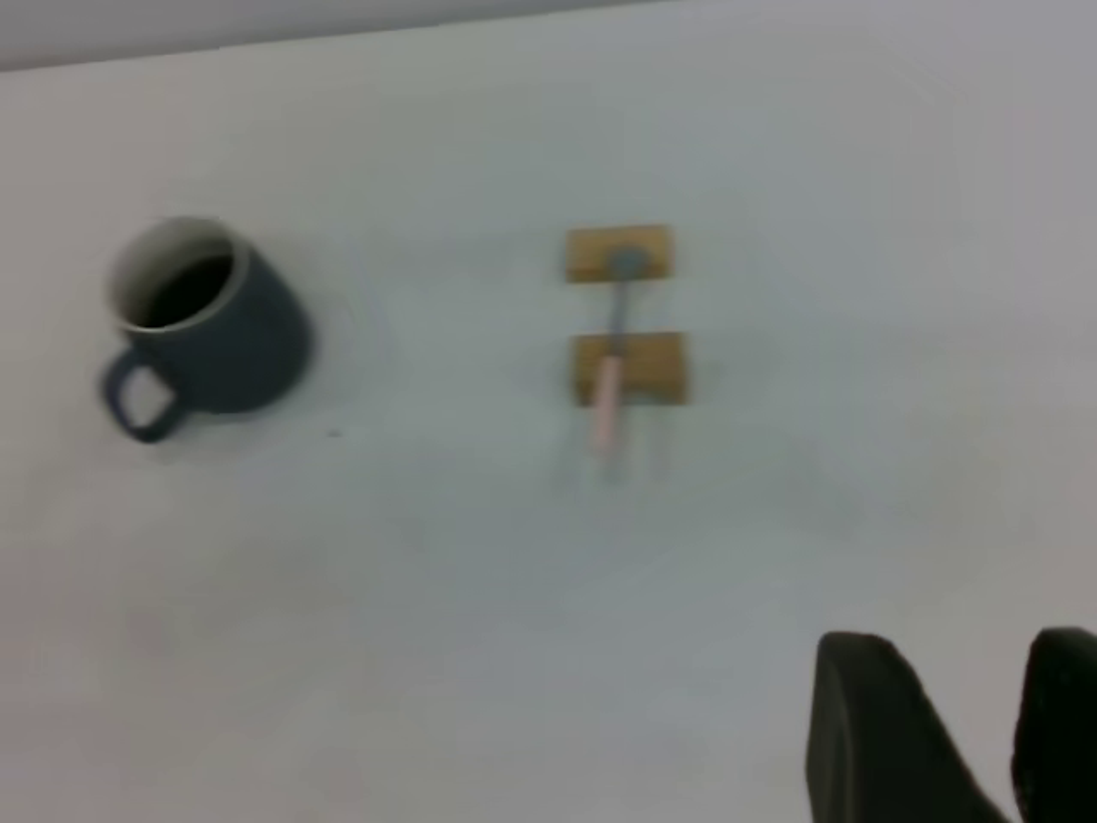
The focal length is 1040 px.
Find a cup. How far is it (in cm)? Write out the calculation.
Pixel: (208, 318)
Endpoints: (160, 224), (222, 412)
Span in the image = sqrt((222 - 160)^2 + (412 - 224)^2) = 198 px
True span ≈ 10.9 cm
Distance from the camera = focal length * true span / span in the image = 1040 * 10.9 / 198 = 57.3 cm
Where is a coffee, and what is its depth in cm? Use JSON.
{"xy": [199, 282], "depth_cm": 60.5}
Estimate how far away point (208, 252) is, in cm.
59.7
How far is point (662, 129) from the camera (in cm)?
66.7
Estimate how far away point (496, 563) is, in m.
0.54
